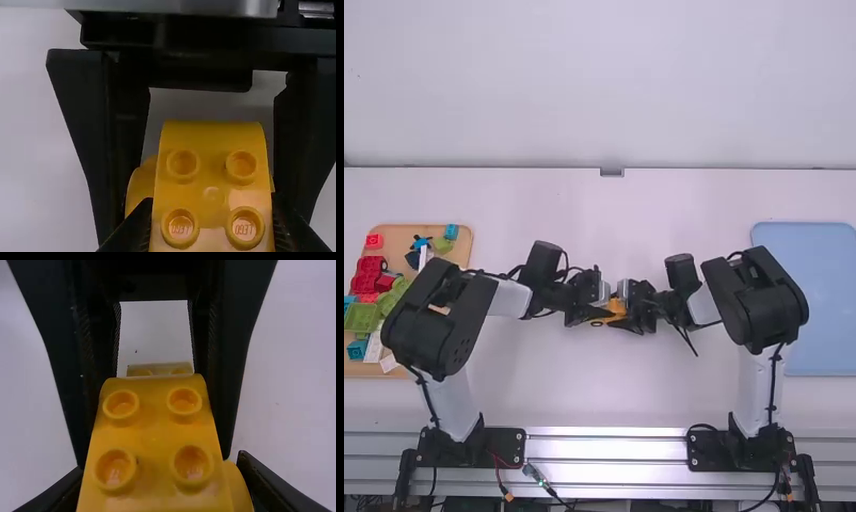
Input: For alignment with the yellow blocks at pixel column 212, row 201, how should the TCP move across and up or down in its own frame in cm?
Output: 0.0 cm to the right, 1.0 cm up
